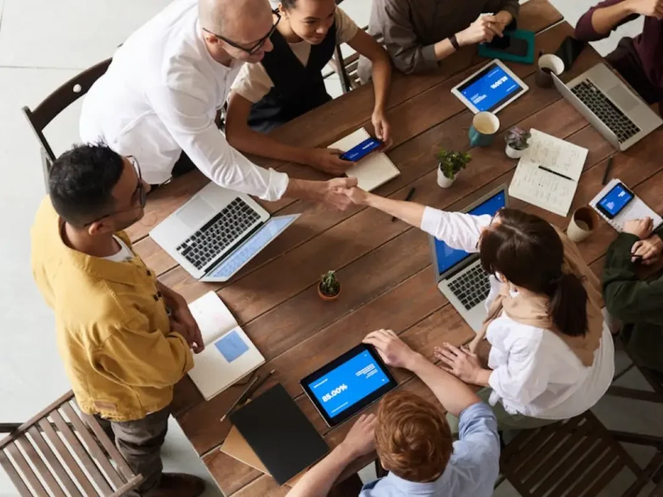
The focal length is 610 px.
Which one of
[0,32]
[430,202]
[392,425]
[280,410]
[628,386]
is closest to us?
[392,425]

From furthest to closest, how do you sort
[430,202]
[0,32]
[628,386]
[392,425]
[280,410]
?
[0,32] → [628,386] → [430,202] → [280,410] → [392,425]

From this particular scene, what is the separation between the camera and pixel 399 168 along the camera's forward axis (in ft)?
7.35

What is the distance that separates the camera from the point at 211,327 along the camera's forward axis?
1.96 m

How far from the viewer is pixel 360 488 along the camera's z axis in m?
2.12

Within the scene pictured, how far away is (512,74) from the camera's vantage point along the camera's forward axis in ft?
7.89

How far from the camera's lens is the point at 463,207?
218 centimetres

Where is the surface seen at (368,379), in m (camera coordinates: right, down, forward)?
(0.12, 0.41, 1.91)

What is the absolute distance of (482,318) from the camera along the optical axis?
2.00 m

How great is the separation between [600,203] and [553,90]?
0.52 metres

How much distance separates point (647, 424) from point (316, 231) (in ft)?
5.88

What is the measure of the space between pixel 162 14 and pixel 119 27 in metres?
1.82

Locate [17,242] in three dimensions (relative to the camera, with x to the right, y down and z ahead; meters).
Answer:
(-1.53, -0.03, 2.98)

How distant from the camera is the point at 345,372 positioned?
191 cm

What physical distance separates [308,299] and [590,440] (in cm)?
109

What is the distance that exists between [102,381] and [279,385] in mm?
510

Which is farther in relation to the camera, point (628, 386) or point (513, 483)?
point (628, 386)

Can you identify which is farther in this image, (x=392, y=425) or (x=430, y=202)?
(x=430, y=202)

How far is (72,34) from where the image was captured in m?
3.49

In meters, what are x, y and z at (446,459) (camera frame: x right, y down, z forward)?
(0.27, 0.51, 1.46)

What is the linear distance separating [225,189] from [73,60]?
6.17 ft

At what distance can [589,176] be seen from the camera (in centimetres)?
224

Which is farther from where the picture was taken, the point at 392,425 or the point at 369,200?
the point at 369,200
